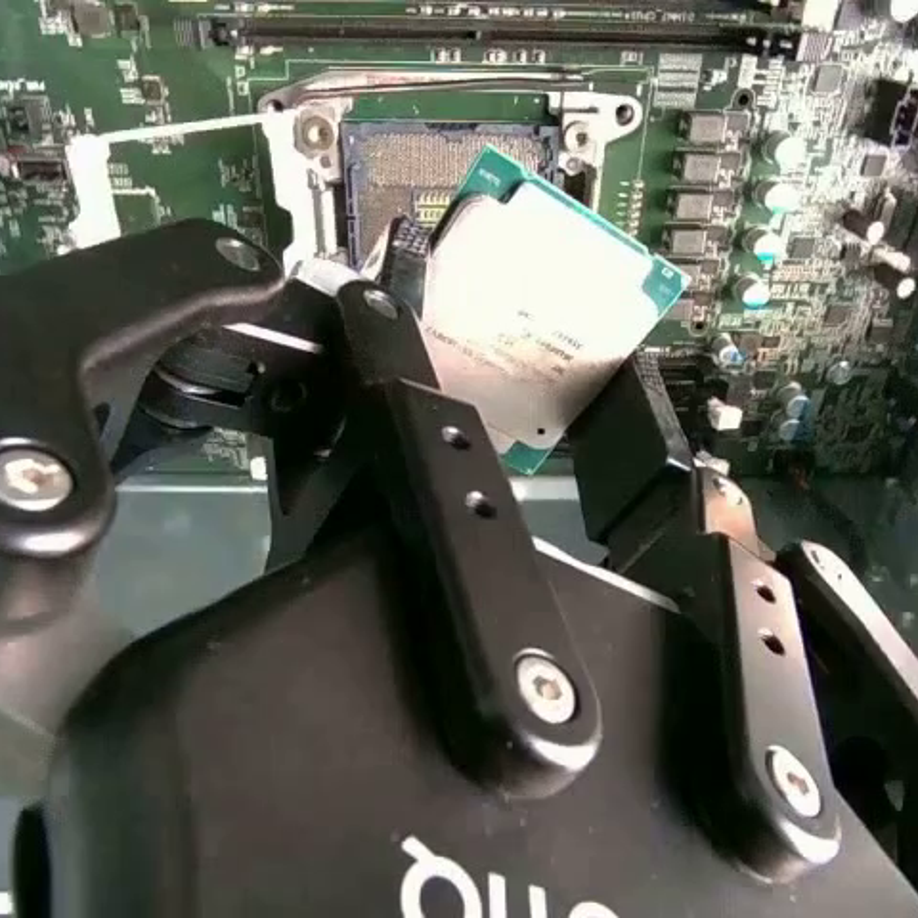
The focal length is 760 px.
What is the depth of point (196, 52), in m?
0.196
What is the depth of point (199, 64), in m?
0.198
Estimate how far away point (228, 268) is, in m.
0.102
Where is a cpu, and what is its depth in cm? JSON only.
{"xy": [534, 295], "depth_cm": 14.4}
